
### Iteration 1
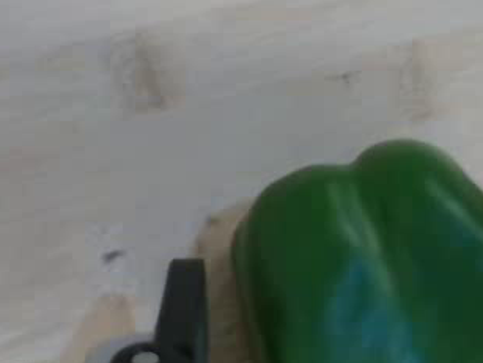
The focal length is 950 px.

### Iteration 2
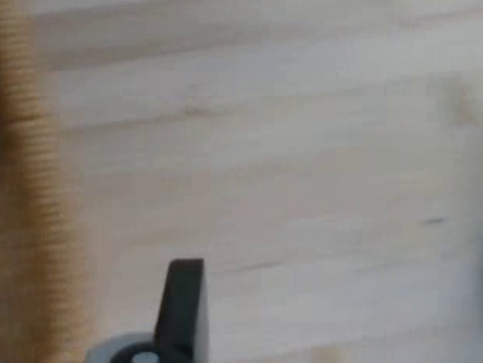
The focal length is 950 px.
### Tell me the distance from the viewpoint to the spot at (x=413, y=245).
349 mm

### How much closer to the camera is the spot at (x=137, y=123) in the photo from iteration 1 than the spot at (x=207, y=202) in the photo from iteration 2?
102 mm

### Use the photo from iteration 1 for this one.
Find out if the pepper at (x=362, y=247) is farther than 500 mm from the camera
nope

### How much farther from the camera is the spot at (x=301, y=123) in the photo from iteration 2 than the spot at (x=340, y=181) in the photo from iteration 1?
155 mm

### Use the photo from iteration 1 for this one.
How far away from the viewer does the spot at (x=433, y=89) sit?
264 mm

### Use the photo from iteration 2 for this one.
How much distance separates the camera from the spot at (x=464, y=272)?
348 mm

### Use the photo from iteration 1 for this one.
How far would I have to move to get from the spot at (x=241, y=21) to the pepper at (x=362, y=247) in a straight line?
89 mm

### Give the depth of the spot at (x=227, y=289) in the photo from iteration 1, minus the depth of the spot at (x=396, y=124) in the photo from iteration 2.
-121 mm

